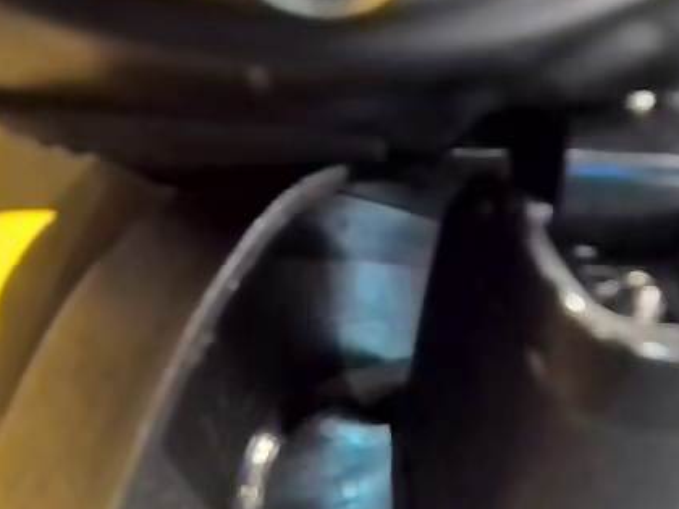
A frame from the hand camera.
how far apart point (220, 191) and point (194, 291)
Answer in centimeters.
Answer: approx 1.8 centimeters
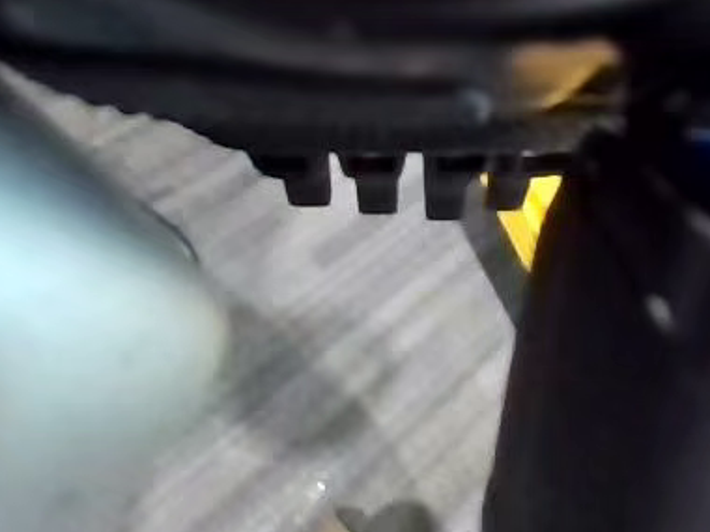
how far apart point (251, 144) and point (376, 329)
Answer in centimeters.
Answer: approx 71.7 centimeters
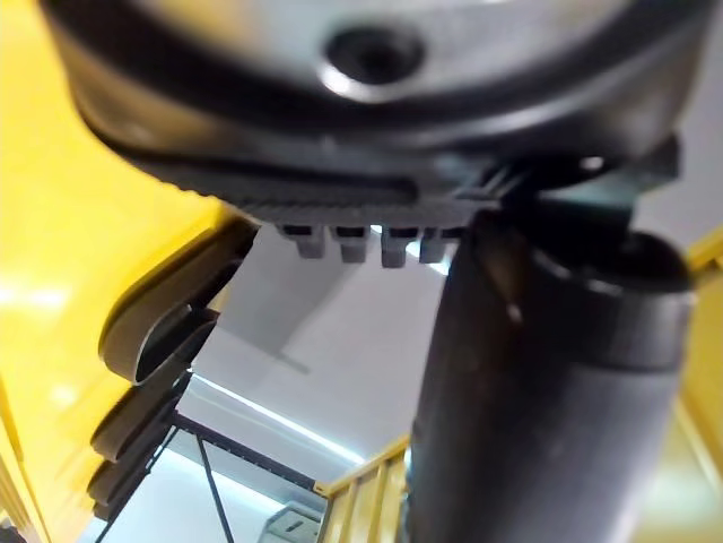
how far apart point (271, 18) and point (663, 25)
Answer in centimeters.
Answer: approx 4.4 centimeters
